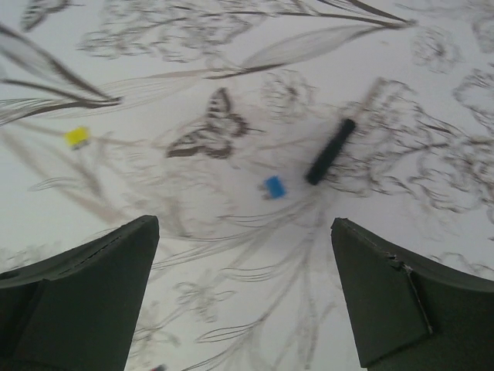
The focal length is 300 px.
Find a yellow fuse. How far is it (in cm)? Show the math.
Position in the image: (78, 138)
Opposite edges: (67, 143), (88, 132)
Apparent size = sqrt((88 - 67)^2 + (143 - 132)^2) = 24 px
Physical size ≈ 2.2 cm
Distance from the camera = focal length * physical size / apparent size = 300 * 2.2 / 24 = 27.5 cm
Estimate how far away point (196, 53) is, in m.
0.319
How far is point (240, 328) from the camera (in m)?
0.231
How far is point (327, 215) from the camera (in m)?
0.263
